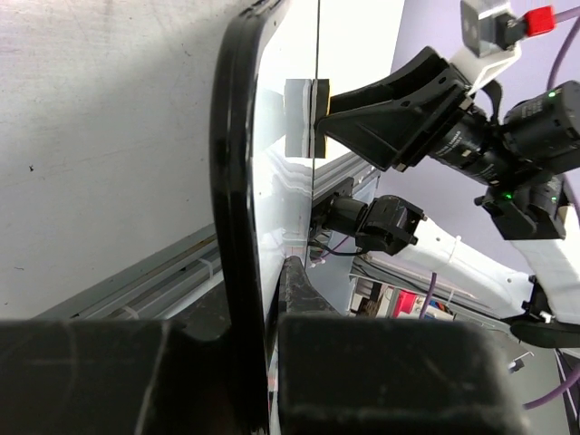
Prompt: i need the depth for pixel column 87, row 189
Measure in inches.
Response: Estimated at 9.1 in.

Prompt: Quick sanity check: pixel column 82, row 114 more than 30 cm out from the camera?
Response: No.

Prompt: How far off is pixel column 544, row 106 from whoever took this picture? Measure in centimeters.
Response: Estimated at 29.7 cm.

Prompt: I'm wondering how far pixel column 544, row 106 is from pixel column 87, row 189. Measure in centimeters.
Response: Roughly 36.3 cm in a straight line.

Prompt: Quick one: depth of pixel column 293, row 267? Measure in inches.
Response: It's 4.9 in away.

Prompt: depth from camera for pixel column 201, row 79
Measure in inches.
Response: 11.2 in from the camera.

